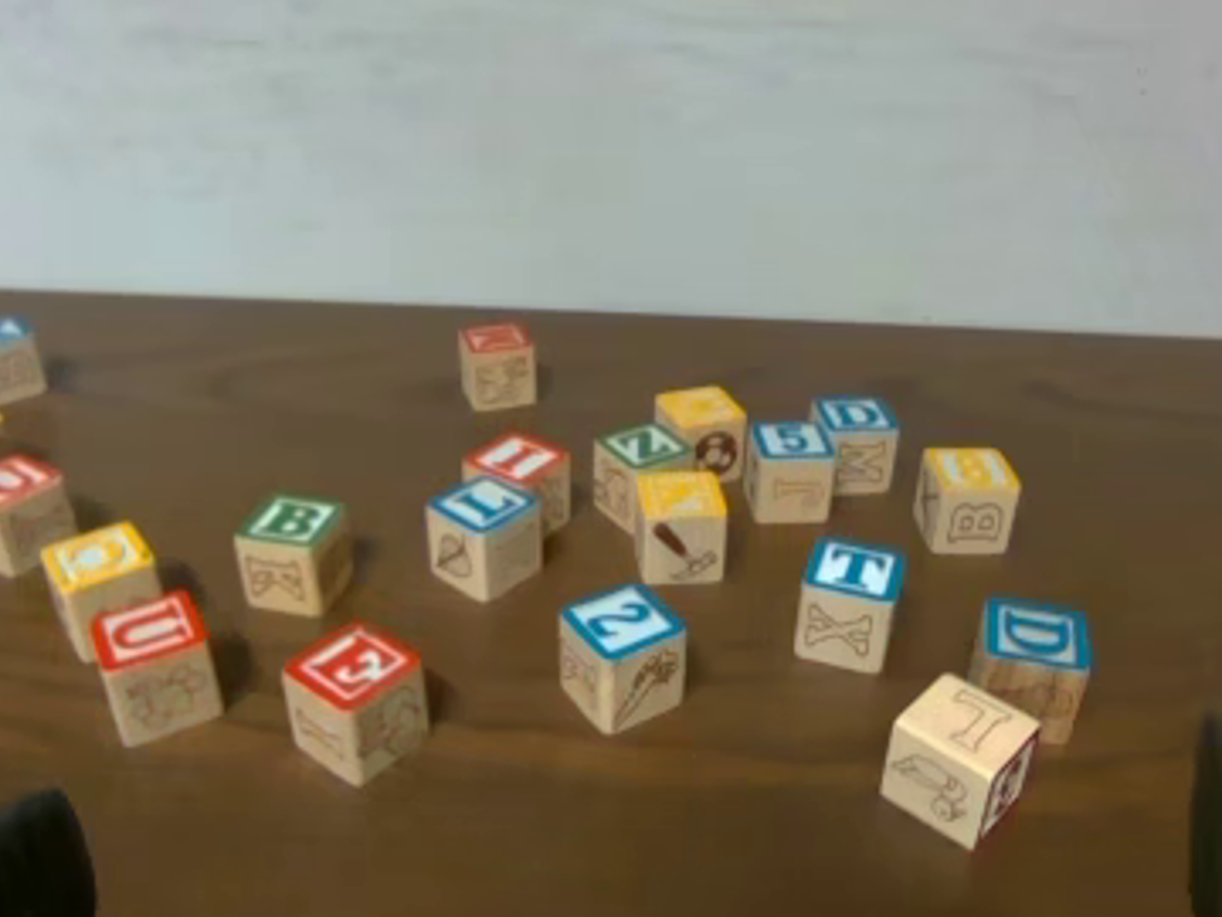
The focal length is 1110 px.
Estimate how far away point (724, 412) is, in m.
0.457
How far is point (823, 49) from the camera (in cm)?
54.6
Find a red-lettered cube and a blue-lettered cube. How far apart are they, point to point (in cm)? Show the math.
Red-lettered cube: pixel (354, 680), depth ≈ 31.4 cm
Blue-lettered cube: pixel (619, 646), depth ≈ 32.7 cm
Offset in the image plane ≈ 7.6 cm
Depth offset = 32.7 - 31.4 = 1.3 cm
Distance = √(offset in the image plane² + depth offset²) = √(7.6² + 1.3²) = 7.7 cm
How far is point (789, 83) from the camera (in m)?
0.556
